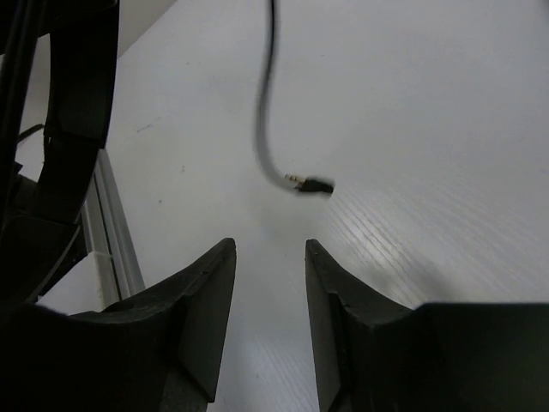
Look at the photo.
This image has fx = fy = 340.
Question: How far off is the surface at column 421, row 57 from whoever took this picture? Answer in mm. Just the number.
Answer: 263

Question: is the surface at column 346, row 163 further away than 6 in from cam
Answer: Yes

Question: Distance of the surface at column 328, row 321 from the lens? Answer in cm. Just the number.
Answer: 7.2

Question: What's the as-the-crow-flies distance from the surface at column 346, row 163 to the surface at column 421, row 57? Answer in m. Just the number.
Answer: 0.106

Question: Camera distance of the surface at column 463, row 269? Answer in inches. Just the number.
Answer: 7.1

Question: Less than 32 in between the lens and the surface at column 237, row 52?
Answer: Yes

